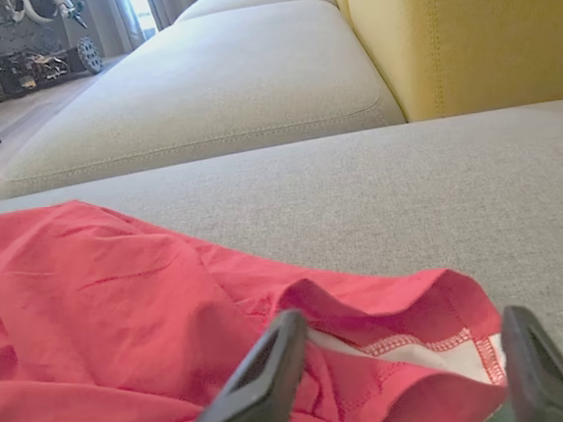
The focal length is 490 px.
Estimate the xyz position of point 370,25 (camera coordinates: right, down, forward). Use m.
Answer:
(0.164, -0.335, 0.917)

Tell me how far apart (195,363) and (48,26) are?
360.7cm

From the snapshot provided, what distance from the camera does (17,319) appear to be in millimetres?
204

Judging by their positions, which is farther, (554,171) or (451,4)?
(451,4)

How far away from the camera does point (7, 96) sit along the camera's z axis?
3273 millimetres

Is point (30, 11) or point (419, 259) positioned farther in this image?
point (30, 11)

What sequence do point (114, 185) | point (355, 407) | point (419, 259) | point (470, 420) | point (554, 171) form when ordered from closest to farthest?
point (470, 420), point (355, 407), point (419, 259), point (554, 171), point (114, 185)

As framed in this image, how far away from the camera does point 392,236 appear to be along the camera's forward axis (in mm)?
272

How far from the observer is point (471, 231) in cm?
25.8

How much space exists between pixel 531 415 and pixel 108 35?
408.4cm

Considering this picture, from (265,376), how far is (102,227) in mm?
167

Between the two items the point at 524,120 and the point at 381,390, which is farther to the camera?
the point at 524,120

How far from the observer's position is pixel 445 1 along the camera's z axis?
0.54 m

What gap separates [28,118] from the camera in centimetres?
269.6

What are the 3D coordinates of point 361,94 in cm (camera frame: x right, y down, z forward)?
(11.1, -16.0, 69.2)

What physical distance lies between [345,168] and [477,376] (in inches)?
8.63

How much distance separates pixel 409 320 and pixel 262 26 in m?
1.09

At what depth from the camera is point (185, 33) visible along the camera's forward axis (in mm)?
1311

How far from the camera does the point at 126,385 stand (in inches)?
6.99

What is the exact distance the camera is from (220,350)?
0.18 m

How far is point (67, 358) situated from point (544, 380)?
0.16 metres

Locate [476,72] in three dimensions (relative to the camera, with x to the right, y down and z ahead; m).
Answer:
(0.226, -0.166, 0.562)

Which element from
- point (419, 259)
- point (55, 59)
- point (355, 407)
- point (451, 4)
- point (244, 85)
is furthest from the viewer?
point (55, 59)
